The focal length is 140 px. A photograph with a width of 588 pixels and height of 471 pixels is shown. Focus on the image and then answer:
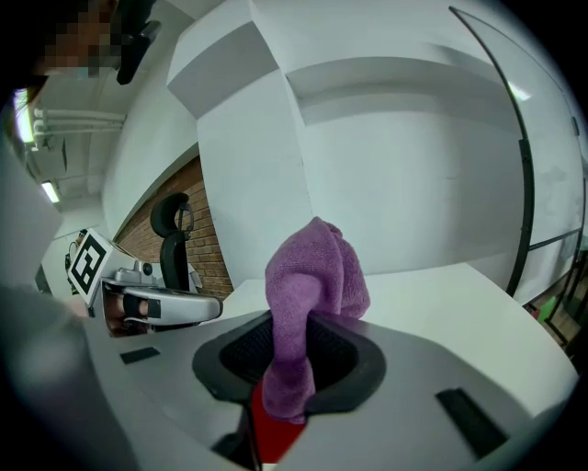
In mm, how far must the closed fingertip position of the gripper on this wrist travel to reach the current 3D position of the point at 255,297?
326

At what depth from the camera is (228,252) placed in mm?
530

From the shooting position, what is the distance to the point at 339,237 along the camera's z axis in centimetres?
10.5

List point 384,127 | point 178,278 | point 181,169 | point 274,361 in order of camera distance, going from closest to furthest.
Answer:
point 274,361 < point 178,278 < point 384,127 < point 181,169

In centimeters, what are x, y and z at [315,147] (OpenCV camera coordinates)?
(8.2, -35.3, 47.9)

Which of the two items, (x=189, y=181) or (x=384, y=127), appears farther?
(x=189, y=181)

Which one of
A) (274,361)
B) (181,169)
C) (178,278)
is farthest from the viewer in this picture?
(181,169)

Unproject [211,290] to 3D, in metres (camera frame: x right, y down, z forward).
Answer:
(-0.630, 0.392, 0.934)

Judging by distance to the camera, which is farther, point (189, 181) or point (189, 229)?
point (189, 181)

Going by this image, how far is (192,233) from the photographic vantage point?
2.711 feet

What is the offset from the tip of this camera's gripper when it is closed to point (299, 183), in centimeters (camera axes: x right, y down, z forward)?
(2.2, -20.8, 26.7)

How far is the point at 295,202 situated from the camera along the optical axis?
0.39m

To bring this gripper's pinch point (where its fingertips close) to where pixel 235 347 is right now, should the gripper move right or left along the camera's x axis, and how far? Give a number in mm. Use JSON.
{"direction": "left", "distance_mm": 23}

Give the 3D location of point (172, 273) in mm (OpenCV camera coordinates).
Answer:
(-336, 96, 304)

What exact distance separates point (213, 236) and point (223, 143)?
0.55 m

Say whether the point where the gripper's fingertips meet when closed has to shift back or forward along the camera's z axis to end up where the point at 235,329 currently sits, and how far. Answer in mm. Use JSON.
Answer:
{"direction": "back", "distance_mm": 39}

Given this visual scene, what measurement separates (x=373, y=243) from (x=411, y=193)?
244 millimetres

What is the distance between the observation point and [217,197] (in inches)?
18.70

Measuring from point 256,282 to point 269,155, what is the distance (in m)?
0.42

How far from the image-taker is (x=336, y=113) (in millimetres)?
417

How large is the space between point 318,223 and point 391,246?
1.786 feet

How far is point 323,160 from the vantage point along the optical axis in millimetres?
485

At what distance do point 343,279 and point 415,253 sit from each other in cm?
60.1

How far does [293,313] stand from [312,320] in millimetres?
13

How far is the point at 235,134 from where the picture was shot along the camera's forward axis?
38.3 centimetres

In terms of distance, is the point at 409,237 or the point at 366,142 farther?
the point at 409,237

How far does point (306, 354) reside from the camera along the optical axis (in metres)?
0.09
